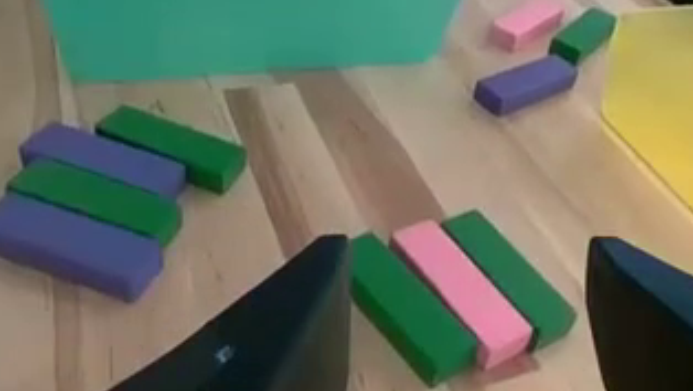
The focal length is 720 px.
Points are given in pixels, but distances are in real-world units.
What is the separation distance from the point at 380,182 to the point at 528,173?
87mm

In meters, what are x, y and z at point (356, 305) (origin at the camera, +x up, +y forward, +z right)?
(-0.048, 0.320, 0.005)

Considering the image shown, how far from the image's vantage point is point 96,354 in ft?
0.96

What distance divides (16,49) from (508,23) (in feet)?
1.06

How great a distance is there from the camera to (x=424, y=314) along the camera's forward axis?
30.3 cm

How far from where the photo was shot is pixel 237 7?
41.3 cm

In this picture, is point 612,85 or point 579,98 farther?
point 579,98

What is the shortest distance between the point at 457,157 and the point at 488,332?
134 mm

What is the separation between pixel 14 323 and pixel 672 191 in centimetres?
33.9

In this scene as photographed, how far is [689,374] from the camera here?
0.246 feet

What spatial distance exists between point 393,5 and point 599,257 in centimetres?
36.2

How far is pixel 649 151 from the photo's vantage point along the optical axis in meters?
0.41

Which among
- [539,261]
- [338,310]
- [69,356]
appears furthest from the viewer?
[539,261]

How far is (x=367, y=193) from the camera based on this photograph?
37.8cm

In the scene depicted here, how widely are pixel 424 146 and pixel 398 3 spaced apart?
9.5 centimetres

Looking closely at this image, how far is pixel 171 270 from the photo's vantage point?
1.076ft

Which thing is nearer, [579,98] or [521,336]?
[521,336]

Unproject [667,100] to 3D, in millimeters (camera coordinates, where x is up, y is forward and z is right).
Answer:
(54, 389, 183)

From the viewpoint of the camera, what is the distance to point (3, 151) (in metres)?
0.38

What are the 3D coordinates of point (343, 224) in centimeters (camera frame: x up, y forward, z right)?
(-1.4, 35.8, -0.1)

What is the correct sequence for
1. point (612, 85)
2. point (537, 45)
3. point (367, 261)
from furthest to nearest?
1. point (537, 45)
2. point (612, 85)
3. point (367, 261)

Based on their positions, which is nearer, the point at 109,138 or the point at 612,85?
the point at 109,138

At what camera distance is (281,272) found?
92mm
